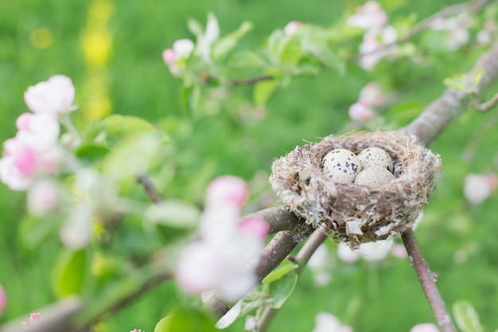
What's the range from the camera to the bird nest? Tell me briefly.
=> The depth is 0.693 m.
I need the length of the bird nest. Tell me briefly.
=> I'd guess 0.120 m.
